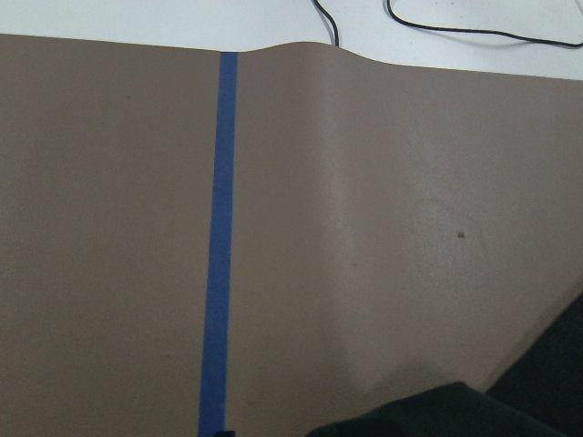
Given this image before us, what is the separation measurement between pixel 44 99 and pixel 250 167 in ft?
0.376

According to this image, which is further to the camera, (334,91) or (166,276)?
(334,91)

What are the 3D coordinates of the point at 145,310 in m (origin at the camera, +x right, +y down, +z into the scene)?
(-0.062, 0.038, 0.180)

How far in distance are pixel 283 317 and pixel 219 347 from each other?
3.0 cm

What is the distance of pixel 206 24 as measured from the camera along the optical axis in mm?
410

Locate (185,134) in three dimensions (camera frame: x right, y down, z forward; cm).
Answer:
(-5.6, -4.6, 22.3)

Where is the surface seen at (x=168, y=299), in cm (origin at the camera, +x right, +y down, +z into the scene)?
(-5.3, 3.4, 18.3)

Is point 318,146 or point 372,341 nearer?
point 372,341

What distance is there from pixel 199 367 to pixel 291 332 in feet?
0.132

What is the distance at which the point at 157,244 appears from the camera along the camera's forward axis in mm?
194

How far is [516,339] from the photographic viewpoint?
0.642 feet

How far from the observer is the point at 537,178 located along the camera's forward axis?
0.240 meters

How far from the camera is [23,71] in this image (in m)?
0.228

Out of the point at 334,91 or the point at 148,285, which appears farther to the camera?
the point at 334,91

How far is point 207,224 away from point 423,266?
0.106 meters

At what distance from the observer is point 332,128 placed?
236mm

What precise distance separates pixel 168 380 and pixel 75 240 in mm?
76

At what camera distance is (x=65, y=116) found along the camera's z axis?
218mm

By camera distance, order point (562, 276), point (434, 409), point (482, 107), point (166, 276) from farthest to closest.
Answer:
1. point (482, 107)
2. point (562, 276)
3. point (166, 276)
4. point (434, 409)

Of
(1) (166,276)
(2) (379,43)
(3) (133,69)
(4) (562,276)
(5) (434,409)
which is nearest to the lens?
(5) (434,409)

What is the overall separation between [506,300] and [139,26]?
382mm

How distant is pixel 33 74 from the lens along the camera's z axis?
0.748ft

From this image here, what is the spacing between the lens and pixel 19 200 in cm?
19.5
